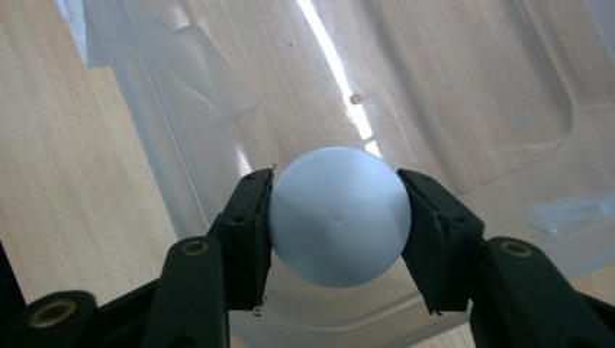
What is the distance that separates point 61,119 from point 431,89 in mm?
216

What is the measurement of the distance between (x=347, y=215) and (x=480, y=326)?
3.7 cm

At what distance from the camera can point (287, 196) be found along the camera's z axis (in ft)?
0.276

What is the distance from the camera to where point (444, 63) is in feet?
0.579

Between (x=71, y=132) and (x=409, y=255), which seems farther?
(x=71, y=132)

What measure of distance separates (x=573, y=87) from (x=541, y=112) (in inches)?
0.87

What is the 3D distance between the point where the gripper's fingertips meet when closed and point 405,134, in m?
0.084

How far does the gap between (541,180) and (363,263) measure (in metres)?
0.149

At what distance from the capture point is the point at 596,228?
171mm

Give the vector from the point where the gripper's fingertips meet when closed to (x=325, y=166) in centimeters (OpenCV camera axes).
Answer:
(-0.4, -0.9, -2.8)

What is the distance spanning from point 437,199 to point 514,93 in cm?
13.7

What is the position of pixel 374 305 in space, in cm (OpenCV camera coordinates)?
(3.8, 7.3, 17.5)

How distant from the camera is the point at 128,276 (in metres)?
0.181

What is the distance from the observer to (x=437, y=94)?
17.6 cm

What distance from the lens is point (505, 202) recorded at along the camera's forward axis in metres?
0.173

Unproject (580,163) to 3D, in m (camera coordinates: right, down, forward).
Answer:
(0.151, -0.006, 0.172)

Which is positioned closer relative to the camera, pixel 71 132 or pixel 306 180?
pixel 306 180

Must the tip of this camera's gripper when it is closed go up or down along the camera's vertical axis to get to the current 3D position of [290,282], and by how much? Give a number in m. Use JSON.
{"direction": "down", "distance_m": 0.055}

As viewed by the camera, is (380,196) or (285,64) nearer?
(380,196)

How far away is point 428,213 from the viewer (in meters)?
0.077

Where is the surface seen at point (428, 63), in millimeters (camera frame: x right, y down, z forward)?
(68, -62, 177)

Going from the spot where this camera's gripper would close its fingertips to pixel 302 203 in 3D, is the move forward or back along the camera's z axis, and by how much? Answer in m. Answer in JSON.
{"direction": "back", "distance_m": 0.030}

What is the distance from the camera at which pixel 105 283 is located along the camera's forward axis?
0.596ft

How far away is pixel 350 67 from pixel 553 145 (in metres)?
0.121

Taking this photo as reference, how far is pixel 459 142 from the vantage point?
17.5cm
